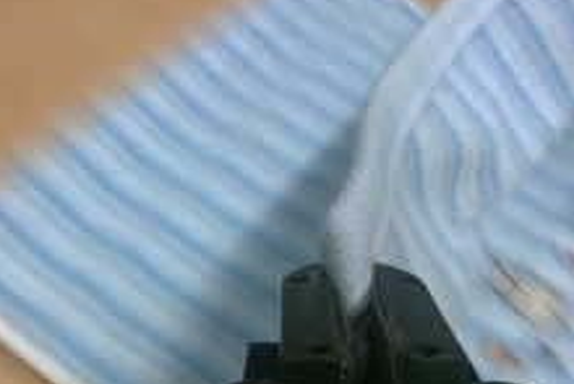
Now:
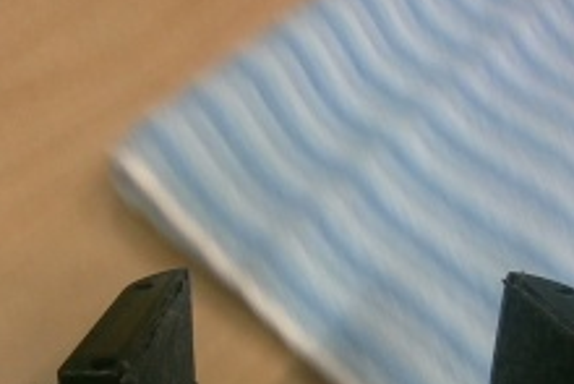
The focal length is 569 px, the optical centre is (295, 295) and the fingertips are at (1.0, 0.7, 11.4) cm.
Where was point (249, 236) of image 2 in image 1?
[42, 319]
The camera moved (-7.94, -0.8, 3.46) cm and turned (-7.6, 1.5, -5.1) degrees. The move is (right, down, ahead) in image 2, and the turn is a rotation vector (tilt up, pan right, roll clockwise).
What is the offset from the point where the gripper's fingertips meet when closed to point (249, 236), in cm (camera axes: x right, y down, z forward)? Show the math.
Same point in image 1: (42, 319)
Lens distortion: small
Without the rotation = (42, 319) rotated by (7.6, -1.5, 5.1) degrees = (25, 220)
Parallax in x = 25 - 249 = -224 px
Pixels from centre = 25 - 295 = -270 px
Depth = (focal length × move right - pixels from centre × move ahead) / parallax = (569 × (-7.94) - (-270) × 3.46) / (-224) = (-4517.86 - (-934.2)) / (-224) = -3583.66 / (-224) = 16.0 cm
Right of the camera = (x - centre x) × depth / focal length = (249 - 295) × 16.0 / 569 = -1.3 cm
Down from the camera = (y - centre y) × depth / focal length = (236 - 295) × 16.0 / 569 = -1.7 cm
From the fingertips = (right, down, depth) - fingertips = (-1.3, -1.7, 16.0) - (1.0, 0.7, 11.4) = (-2.3, -2.4, 4.6) cm
Is that point where the fingertips would close? no
